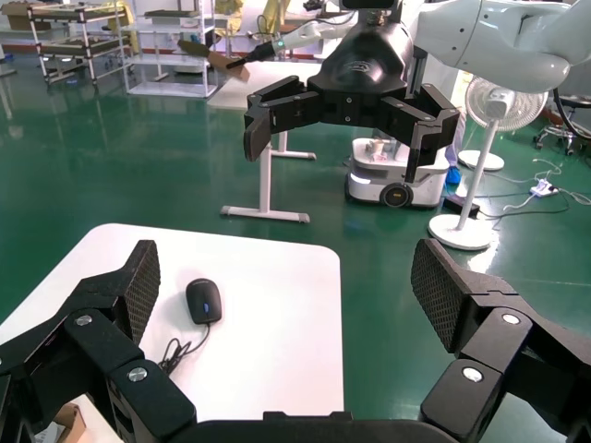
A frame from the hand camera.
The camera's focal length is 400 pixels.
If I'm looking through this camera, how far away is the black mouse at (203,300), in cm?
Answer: 63.0cm
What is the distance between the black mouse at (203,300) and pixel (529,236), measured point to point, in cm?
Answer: 176.1cm
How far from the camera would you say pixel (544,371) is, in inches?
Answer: 4.1in
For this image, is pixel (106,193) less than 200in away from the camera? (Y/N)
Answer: Y
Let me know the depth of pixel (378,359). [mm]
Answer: 1241mm
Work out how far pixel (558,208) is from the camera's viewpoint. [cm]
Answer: 216.9cm
